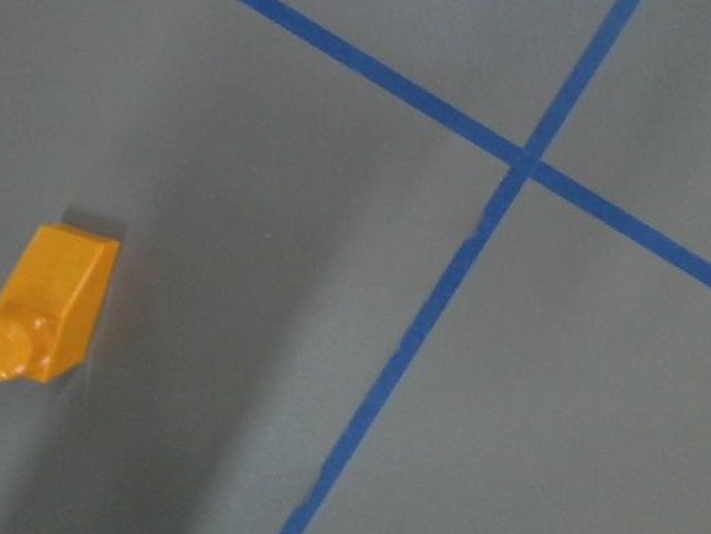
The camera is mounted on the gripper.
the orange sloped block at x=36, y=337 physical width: 0.045 m
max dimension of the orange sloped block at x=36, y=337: 0.071 m
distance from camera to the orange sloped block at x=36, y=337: 0.267 m
